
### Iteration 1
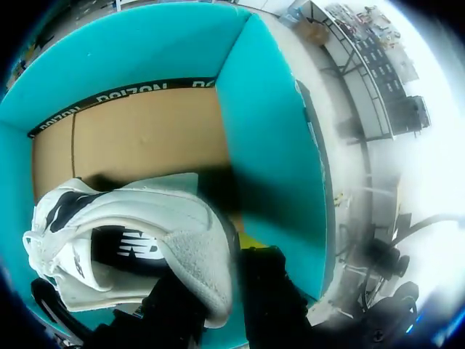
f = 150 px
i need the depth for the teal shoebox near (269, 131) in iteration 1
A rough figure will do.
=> Its depth is about 128 mm.

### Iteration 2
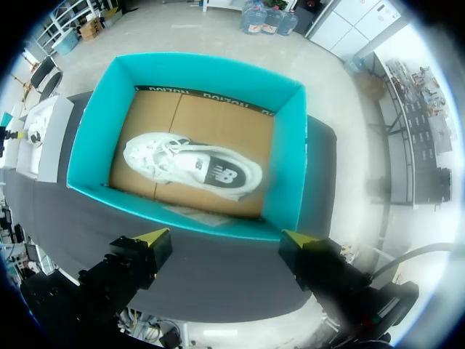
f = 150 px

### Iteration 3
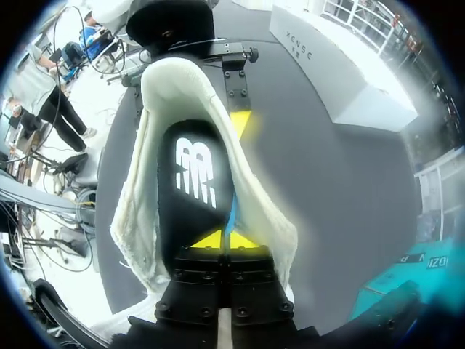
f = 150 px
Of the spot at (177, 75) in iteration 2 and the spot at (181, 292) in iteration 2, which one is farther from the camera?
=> Looks like the spot at (181, 292) in iteration 2.
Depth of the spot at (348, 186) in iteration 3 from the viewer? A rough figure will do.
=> 167 mm from the camera.
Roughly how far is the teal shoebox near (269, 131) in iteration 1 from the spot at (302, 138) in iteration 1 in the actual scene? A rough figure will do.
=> It comes to 39 mm.
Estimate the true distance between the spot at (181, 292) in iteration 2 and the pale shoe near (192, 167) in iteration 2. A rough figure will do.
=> They're about 346 mm apart.
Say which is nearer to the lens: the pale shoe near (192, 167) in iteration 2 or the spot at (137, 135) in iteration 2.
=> The pale shoe near (192, 167) in iteration 2, by the look of it.
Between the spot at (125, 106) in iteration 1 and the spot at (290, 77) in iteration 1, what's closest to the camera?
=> The spot at (290, 77) in iteration 1 is in front.
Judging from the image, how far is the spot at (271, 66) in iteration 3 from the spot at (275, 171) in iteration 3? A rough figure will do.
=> It comes to 214 mm.
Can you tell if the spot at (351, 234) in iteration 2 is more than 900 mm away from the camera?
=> no
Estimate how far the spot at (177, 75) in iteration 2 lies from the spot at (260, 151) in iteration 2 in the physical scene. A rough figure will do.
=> ~268 mm
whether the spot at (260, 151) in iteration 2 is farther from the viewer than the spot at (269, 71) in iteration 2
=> yes
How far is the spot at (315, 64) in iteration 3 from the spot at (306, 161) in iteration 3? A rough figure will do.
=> Somewhere around 190 mm.
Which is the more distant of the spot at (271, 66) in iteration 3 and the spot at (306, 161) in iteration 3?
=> My answer is the spot at (271, 66) in iteration 3.
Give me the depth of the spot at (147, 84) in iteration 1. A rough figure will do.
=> It's 169 mm away.
